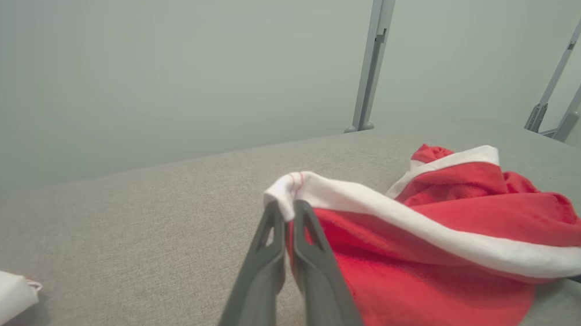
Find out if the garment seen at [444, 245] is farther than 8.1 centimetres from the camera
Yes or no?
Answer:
yes
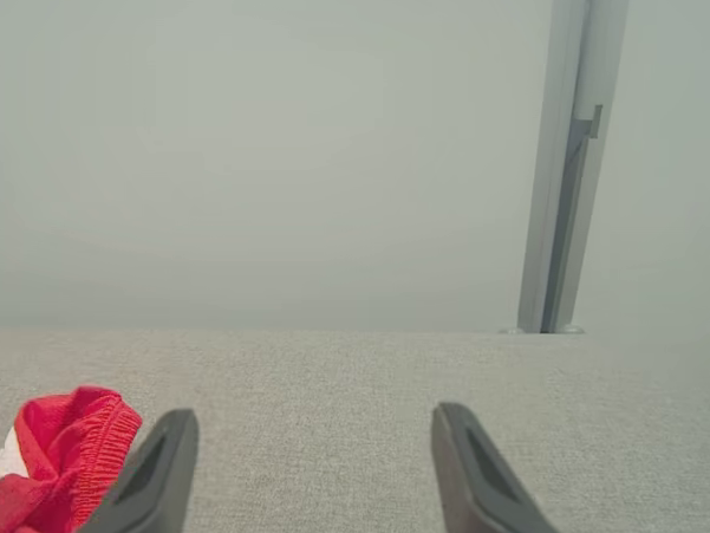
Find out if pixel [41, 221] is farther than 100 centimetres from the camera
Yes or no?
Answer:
no
